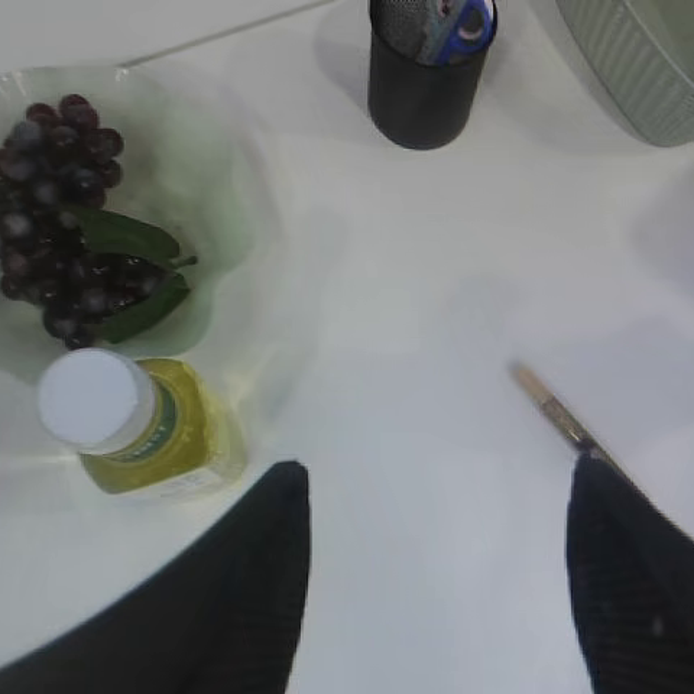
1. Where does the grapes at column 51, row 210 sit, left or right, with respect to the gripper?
Left.
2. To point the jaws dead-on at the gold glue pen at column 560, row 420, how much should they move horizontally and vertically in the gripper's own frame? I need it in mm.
Right by 88 millimetres, down by 168 millimetres.
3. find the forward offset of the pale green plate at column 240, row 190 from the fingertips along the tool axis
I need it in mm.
About 378 millimetres.
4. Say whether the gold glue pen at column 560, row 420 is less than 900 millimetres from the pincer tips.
Yes.
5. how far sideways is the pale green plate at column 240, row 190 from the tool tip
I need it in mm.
Left by 130 millimetres.
